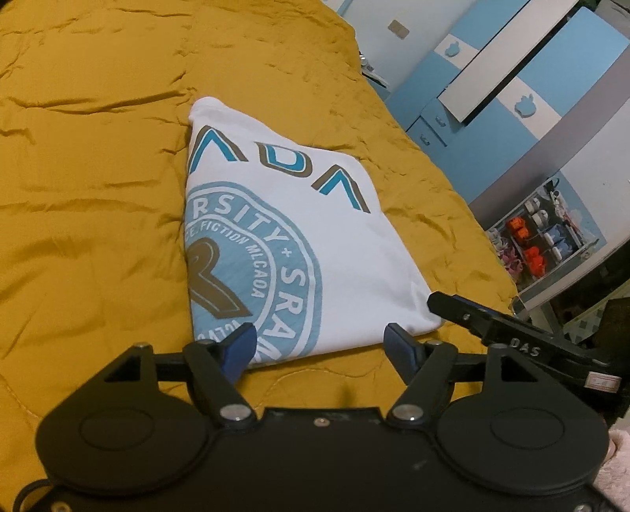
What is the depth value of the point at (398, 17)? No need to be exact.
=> 137 cm.
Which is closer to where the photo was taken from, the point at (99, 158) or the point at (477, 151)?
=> The point at (99, 158).
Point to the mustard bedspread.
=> (86, 205)
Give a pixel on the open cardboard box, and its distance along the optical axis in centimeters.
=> No open cardboard box in this image.
